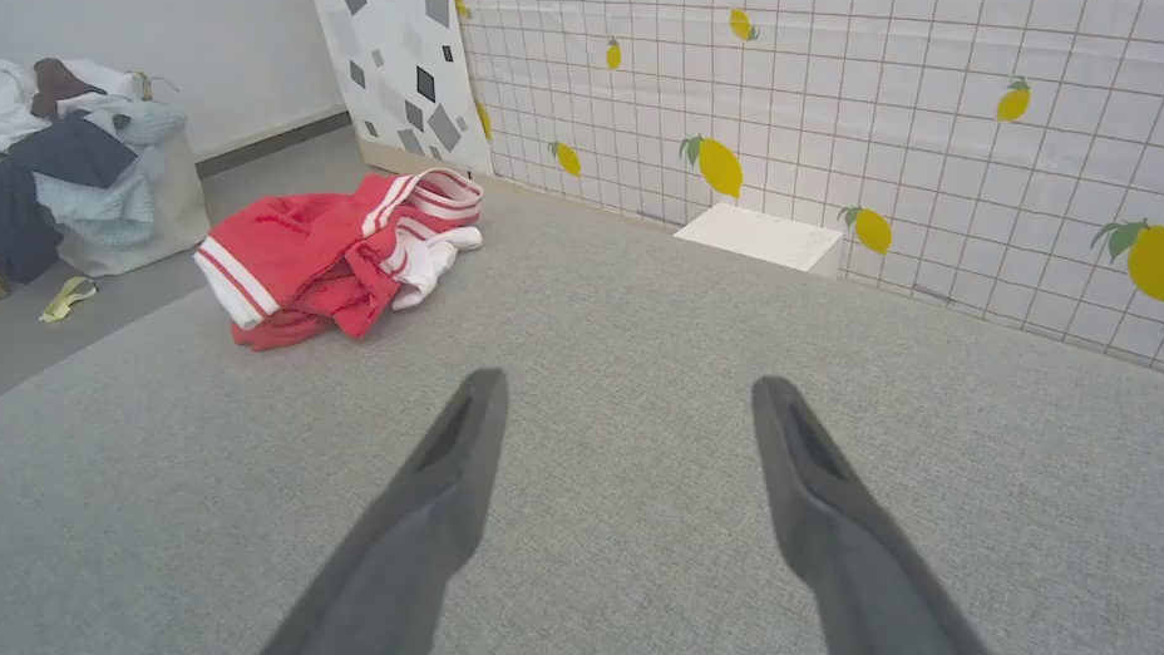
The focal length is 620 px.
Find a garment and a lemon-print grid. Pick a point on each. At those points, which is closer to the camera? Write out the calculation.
Garment: pixel (307, 260), depth ≈ 39.2 cm
Lemon-print grid: pixel (1143, 34), depth ≈ 60.3 cm
Depths: 39.2 < 60.3
Answer: garment
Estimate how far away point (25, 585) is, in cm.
28.6
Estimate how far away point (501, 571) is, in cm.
25.5
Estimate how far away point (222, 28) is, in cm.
169.8
